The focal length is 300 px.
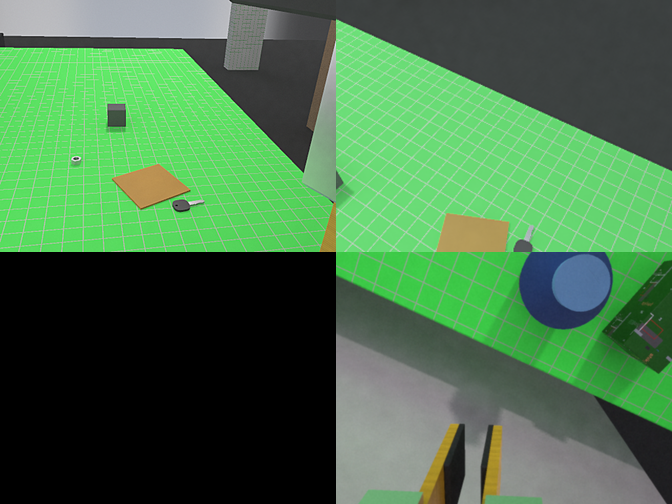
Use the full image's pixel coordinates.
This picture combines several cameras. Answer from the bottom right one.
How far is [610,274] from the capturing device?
209mm

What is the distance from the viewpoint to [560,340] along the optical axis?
0.363 meters

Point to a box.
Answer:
(671, 310)

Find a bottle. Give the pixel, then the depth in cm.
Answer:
(569,281), 16.2 cm

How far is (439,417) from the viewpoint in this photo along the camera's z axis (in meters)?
0.373

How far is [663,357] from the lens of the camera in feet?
0.946

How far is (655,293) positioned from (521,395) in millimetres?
329

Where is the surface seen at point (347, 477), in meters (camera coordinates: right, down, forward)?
(-0.122, 0.077, 0.232)

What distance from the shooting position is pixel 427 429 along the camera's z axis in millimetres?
336

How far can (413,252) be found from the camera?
0.339 metres

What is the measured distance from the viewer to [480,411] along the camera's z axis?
43.7 centimetres

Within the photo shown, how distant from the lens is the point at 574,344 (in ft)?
1.194

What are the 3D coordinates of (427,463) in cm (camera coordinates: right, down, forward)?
(-7.3, 8.2, 28.7)
